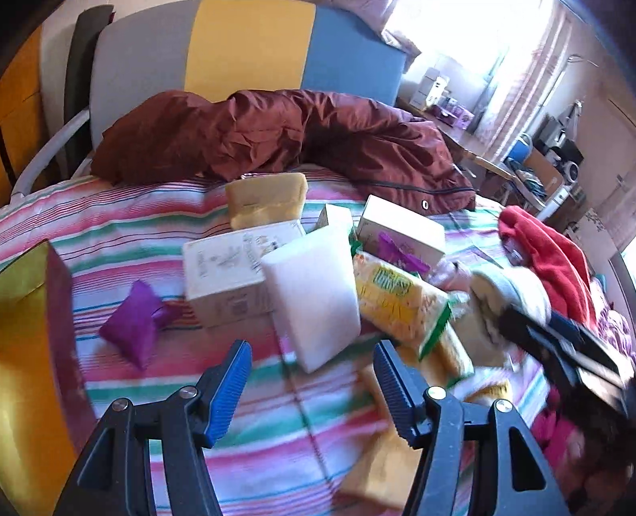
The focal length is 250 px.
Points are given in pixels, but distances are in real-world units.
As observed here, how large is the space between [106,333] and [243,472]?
0.148m

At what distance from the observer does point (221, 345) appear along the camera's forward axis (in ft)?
0.581

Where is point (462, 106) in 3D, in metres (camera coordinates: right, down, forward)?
(0.858, -0.925, 1.083)

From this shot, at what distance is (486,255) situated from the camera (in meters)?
0.376

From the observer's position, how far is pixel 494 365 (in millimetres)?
179

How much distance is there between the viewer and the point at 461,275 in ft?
0.806

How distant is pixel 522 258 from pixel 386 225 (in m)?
0.383

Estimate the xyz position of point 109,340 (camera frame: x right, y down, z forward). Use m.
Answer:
(-0.161, 0.059, 0.132)

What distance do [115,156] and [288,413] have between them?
355 millimetres

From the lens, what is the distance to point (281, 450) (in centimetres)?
13.7

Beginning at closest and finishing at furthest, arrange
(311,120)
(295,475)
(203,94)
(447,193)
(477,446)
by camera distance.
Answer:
(477,446) → (295,475) → (311,120) → (447,193) → (203,94)

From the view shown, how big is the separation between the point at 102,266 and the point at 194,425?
221 millimetres

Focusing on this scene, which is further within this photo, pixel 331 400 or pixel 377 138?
pixel 377 138

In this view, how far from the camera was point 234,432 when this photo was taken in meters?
0.138

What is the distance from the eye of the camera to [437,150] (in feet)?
1.178

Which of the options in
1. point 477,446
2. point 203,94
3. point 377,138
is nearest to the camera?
point 477,446

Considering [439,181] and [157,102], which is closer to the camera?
[157,102]

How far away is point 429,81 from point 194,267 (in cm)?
120.9

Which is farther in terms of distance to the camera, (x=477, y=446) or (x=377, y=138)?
(x=377, y=138)

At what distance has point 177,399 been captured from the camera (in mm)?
62

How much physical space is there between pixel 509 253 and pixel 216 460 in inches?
23.05

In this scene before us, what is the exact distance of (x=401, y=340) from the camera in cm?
18.3

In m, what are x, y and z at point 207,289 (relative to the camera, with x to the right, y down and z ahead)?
(-0.073, 0.020, 0.152)
